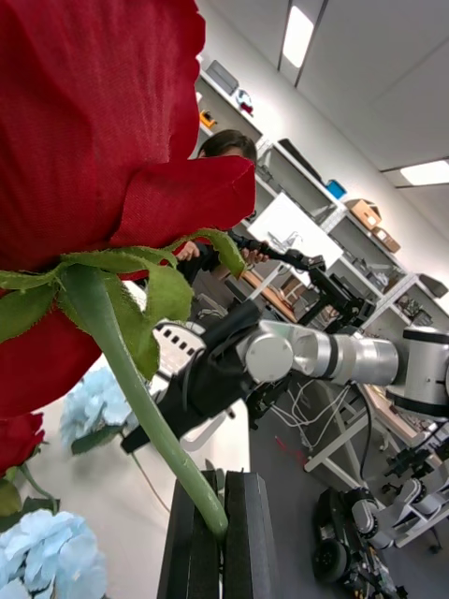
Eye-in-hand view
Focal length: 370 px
Operator: Give an estimate of the distance between the surface at (272, 36) and the surface at (400, 300).
[a] 4.16 metres
[b] 2.74 metres
[c] 1.81 metres
Robot: [a] 4.16 metres
Operator: Looking at this photo, what's the depth of the surface at (427, 199)?
[a] 5.21 metres
[b] 10.74 metres
Robot: [a] 5.21 metres
Operator: Find the distance between the surface at (390, 324) and the camera.
[a] 5.74 metres
[b] 2.77 metres
[c] 8.27 metres
[d] 3.99 metres
Robot: [a] 5.74 metres
Operator: what's the real distance the surface at (427, 199) to the surface at (362, 282)
[a] 1.46 metres
[b] 2.28 metres
[c] 5.56 metres
[d] 3.56 metres
Robot: [a] 1.46 metres
Operator: Which has more distance from the camera: the surface at (362, 282) or the surface at (272, 36)?
[a] the surface at (362, 282)
[b] the surface at (272, 36)
Robot: [a] the surface at (362, 282)
Operator: Which one's further back, the surface at (338, 43) or the surface at (400, 300)?
[a] the surface at (400, 300)
[b] the surface at (338, 43)
Robot: [a] the surface at (400, 300)
Operator: What's the range from the camera to the surface at (251, 103)?
[a] 5.21 metres
[b] 11.03 metres
[c] 2.46 metres
Robot: [a] 5.21 metres
